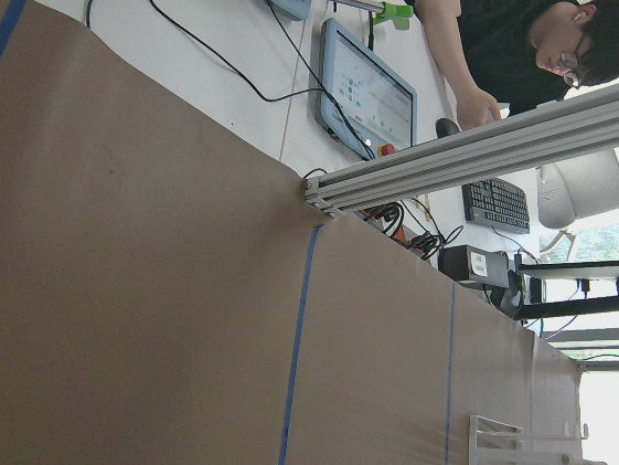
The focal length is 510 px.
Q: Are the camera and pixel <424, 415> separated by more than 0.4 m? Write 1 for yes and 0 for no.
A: 1
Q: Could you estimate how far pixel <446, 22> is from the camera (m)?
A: It's 1.278 m away.
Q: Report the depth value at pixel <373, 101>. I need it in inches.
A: Depth: 39.6 in.
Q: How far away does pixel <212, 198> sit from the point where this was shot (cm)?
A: It's 57.1 cm away.
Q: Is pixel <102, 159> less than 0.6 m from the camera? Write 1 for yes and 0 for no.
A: 1
